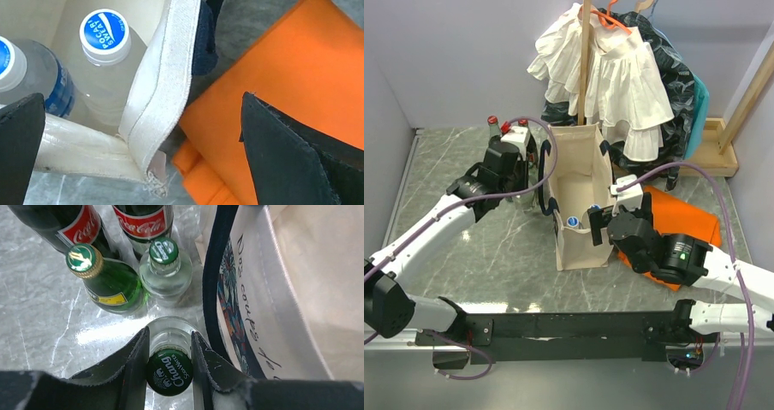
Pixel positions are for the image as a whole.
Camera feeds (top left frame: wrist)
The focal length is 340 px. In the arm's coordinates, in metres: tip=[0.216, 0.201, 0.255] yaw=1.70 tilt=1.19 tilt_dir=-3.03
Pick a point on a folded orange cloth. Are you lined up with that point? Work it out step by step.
Folded orange cloth: at (319, 105)
Going straight down, the gripper lands at: (141, 111)
Offset right in the image: about 0.196 m
Offset up in the image: about 0.039 m
Image right, in the arm's axes = (cos(yaw), sin(yaw)) = (cos(1.70), sin(1.70)) = (-0.129, 0.992)
Image up, in the arm's axes = (-sin(yaw), cos(yaw)) = (-0.992, -0.129)
Move = offset right * image right + offset up * image up = 0.196 * (-0.129, 0.992) + 0.039 * (-0.992, -0.129) = (-0.064, 0.189) m
New position = tip + move = (0.216, 0.201) + (-0.064, 0.189) = (0.152, 0.390) m
Distance to move = sqrt((-0.064)^2 + 0.189^2) = 0.200 m
Lined up (within 0.02 m)? 0.200 >= 0.02, so no
